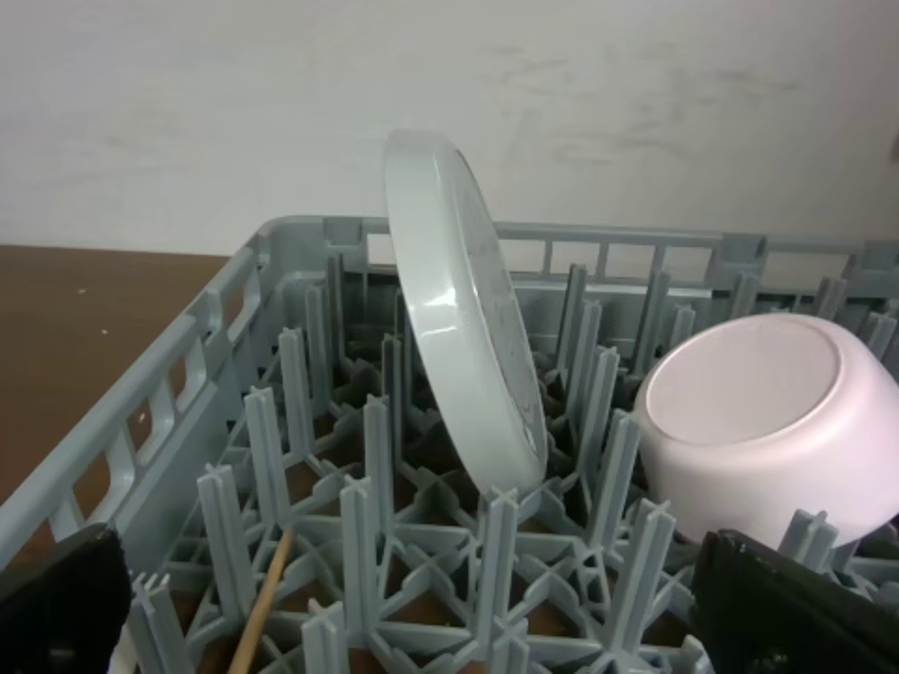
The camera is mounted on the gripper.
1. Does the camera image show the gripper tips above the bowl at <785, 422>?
no
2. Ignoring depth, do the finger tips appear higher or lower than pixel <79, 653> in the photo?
higher
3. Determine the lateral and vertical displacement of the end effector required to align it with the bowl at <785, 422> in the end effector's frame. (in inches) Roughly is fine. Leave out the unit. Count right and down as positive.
[+5, +2]
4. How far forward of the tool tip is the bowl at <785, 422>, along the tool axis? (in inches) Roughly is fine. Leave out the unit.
5
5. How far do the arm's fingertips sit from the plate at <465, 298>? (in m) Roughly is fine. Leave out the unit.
0.10
